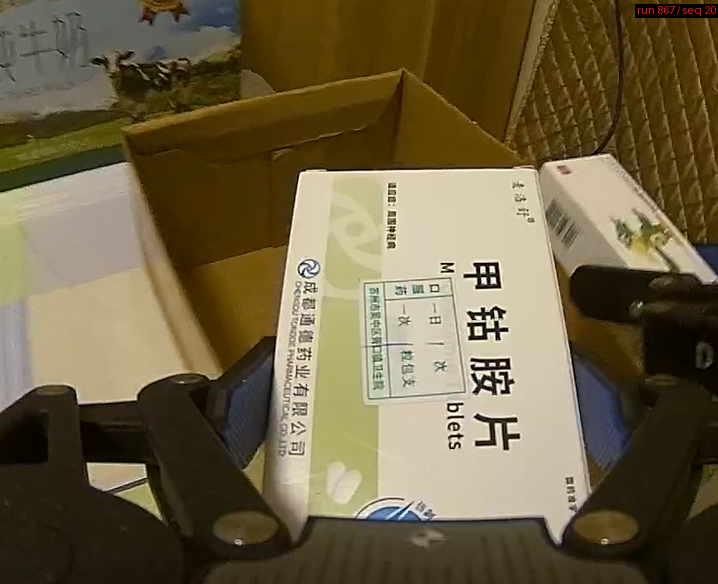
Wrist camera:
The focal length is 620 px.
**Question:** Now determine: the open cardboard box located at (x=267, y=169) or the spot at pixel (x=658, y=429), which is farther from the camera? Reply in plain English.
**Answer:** Farther: the open cardboard box located at (x=267, y=169)

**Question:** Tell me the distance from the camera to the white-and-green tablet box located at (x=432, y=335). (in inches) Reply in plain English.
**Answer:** Maybe 5.6 inches.

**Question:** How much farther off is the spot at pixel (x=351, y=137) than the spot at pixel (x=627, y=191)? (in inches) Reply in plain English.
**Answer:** By about 9.0 inches.

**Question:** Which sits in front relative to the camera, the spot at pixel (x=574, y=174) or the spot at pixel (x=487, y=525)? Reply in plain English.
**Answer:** That's the spot at pixel (x=487, y=525).

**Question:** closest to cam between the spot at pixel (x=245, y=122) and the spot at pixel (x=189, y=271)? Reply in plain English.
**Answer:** The spot at pixel (x=245, y=122) sits closer.

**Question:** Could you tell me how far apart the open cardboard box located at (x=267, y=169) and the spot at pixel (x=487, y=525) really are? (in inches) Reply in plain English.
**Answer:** About 15.1 inches apart.

